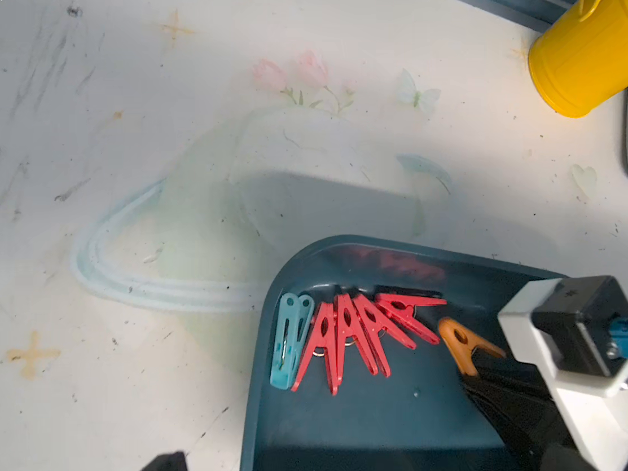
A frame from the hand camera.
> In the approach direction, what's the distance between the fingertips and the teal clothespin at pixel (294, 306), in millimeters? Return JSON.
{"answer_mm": 129}
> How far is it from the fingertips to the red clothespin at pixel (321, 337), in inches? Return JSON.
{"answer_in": 6.2}
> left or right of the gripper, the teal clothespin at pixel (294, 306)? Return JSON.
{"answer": "left"}
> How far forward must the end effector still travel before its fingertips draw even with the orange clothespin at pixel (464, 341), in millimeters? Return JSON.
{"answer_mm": 144}
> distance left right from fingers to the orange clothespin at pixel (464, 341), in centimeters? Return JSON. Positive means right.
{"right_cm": 6.9}
